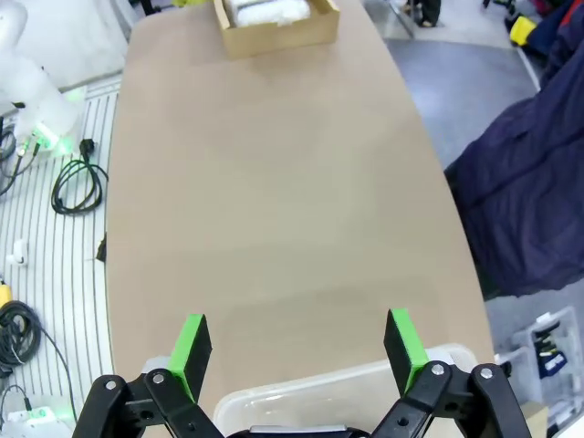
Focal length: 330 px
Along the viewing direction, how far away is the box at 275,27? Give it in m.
0.580 m
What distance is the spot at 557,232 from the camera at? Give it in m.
0.421 m
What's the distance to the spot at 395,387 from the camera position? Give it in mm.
433 mm
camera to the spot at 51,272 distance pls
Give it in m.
0.610 m
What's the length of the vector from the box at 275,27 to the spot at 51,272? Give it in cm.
71.4 cm
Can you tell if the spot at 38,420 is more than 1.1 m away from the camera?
no
